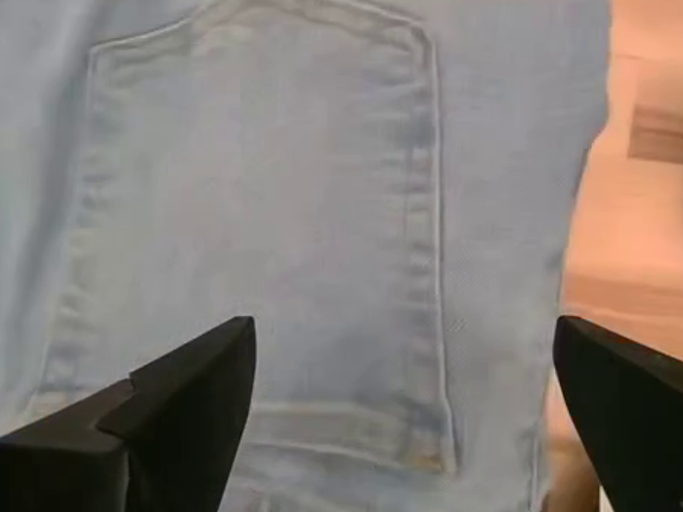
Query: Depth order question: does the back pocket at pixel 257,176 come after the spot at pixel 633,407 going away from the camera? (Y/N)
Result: Y
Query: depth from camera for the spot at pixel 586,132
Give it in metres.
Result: 0.206 m
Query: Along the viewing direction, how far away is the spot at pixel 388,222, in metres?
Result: 0.207 m
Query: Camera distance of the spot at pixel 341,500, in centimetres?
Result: 21.4 cm
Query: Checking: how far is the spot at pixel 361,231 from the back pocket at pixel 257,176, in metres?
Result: 0.049 m
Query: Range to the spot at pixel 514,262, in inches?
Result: 8.1 in
